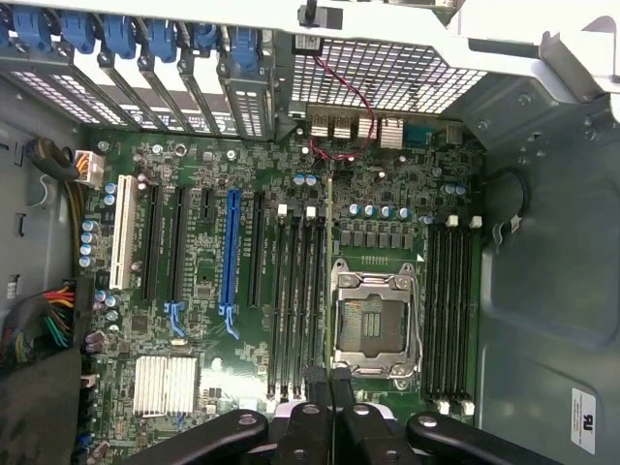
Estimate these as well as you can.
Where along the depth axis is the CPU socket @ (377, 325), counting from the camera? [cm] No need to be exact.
approximately 31 centimeters
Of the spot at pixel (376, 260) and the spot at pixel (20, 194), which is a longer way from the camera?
the spot at pixel (376, 260)
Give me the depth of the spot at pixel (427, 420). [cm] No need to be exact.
approximately 9 centimeters
